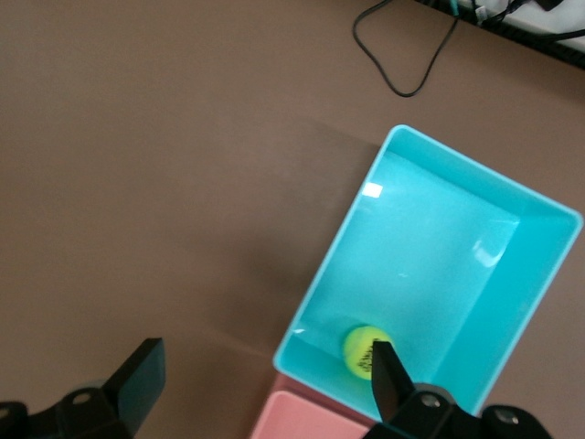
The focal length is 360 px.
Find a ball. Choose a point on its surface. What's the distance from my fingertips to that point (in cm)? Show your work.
Where the fingertips would meet: at (271, 349), depth ≈ 16.4 cm
Ball: at (358, 345), depth ≈ 46.4 cm
Ahead = object depth - fingertip depth = 46.4 - 16.4 = 30.0 cm
Right of the fingertips ≈ 9.5 cm
Down from the fingertips ≈ 10.4 cm
Distance = sqrt(ahead^2 + right^2 + down^2) = sqrt(30.0^2 + 9.5^2 + 10.4^2) = 33.1 cm
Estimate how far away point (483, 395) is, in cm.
40.9
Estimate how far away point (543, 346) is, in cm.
50.5
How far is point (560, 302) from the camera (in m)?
0.502
